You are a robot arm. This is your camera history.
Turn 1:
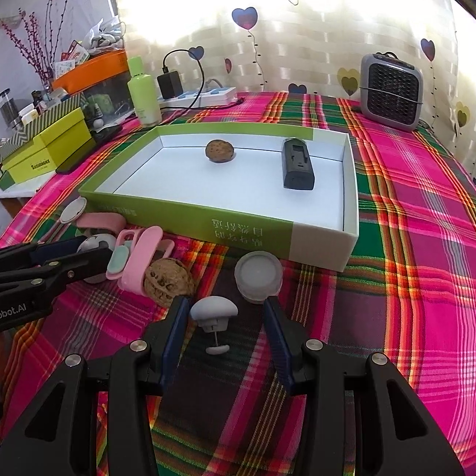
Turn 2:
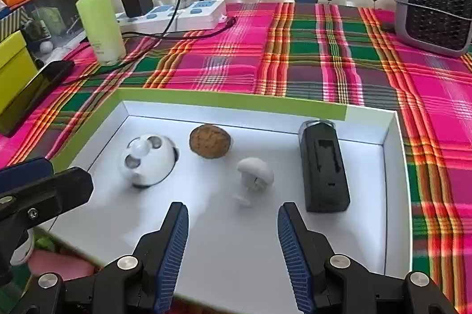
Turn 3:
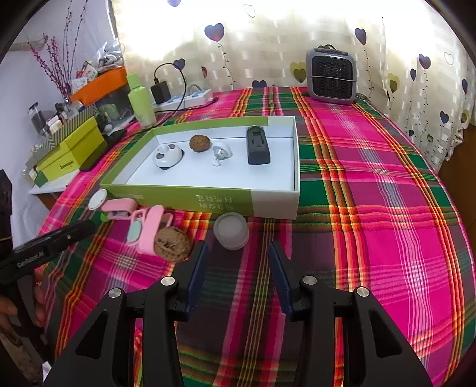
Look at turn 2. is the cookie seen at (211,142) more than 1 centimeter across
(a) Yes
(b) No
a
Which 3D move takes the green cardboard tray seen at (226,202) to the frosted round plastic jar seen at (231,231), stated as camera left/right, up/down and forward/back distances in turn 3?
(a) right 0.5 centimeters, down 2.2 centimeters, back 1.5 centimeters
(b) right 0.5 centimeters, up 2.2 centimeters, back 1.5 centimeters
a
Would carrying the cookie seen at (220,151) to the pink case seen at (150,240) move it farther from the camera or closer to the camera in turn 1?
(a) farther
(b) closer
b
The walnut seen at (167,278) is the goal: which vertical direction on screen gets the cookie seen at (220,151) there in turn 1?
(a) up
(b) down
b
